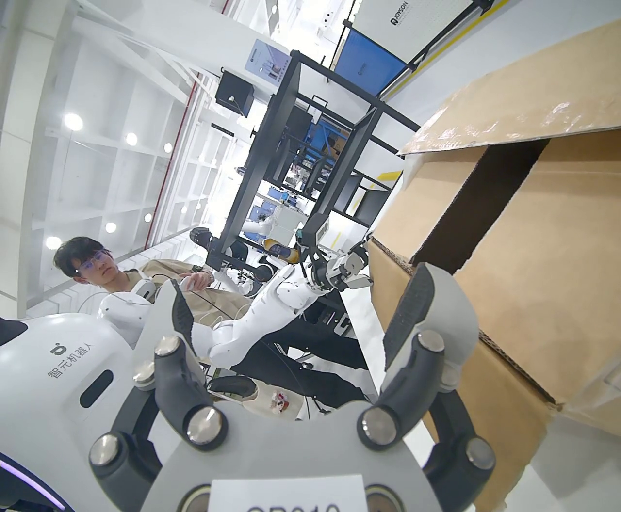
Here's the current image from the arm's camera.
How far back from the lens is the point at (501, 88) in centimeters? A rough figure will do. 20 cm
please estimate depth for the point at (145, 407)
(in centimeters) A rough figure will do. 7 cm
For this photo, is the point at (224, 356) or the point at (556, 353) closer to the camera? the point at (556, 353)
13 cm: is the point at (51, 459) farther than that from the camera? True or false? true
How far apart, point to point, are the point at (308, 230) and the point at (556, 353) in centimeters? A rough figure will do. 35 cm
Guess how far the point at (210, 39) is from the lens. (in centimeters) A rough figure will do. 308 cm
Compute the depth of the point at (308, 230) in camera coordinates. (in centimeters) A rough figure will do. 43 cm
